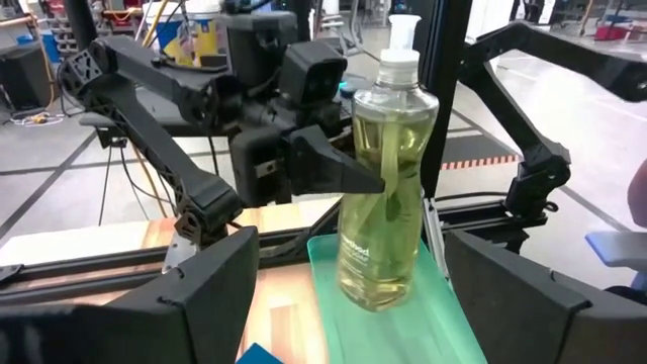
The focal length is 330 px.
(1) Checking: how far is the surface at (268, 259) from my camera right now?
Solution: 56.5 cm.
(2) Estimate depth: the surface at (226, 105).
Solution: Looks like 35.1 cm.
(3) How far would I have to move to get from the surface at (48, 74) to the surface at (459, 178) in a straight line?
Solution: Looks like 427.9 cm.
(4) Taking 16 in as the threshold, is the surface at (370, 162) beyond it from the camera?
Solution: no
